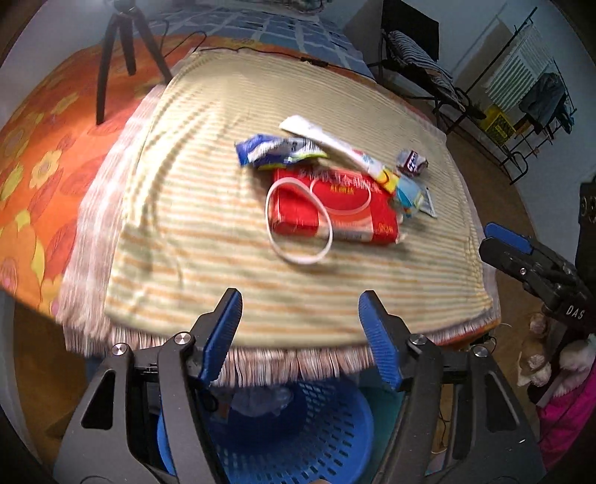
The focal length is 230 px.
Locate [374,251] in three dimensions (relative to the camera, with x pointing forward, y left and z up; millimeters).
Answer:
(237, -81, -17)

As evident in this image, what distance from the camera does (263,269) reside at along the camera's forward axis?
19.0 centimetres

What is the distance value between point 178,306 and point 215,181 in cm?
12.0

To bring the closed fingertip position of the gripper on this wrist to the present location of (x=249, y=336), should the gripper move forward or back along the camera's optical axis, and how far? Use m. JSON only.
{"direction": "forward", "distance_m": 0.033}

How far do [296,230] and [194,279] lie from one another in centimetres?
9.6

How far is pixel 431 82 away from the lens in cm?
73.5

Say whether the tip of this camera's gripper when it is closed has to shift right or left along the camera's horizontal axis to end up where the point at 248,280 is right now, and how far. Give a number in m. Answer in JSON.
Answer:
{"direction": "left", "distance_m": 0.041}

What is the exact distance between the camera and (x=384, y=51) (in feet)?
3.269

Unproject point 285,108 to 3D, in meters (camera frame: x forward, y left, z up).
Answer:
(0.287, 0.019, 0.178)

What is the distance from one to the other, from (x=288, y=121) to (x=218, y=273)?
0.202 metres

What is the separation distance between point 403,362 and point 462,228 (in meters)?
0.383

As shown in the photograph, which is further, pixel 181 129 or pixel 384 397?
pixel 384 397

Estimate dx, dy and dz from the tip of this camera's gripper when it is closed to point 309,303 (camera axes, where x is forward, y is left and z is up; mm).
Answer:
(61, -10, -24)

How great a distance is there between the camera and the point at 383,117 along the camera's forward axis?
387 mm

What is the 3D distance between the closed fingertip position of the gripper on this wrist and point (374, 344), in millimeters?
58

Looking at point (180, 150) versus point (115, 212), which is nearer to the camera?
point (115, 212)

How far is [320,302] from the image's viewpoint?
0.195 m

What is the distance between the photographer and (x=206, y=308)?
162 mm

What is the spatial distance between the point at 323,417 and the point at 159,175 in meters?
0.407

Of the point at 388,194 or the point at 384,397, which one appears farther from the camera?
the point at 384,397

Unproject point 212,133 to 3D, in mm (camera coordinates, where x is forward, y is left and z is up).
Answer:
(228, 98, 116)

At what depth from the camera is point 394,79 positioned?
1.530 m

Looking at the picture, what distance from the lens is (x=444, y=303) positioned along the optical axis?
0.822ft

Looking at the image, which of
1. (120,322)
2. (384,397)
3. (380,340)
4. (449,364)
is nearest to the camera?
(449,364)

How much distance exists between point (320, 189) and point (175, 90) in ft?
0.826

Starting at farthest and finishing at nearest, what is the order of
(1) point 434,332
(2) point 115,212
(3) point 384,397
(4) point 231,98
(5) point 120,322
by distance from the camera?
(3) point 384,397 > (4) point 231,98 > (1) point 434,332 > (2) point 115,212 > (5) point 120,322

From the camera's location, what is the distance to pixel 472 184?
1222 mm
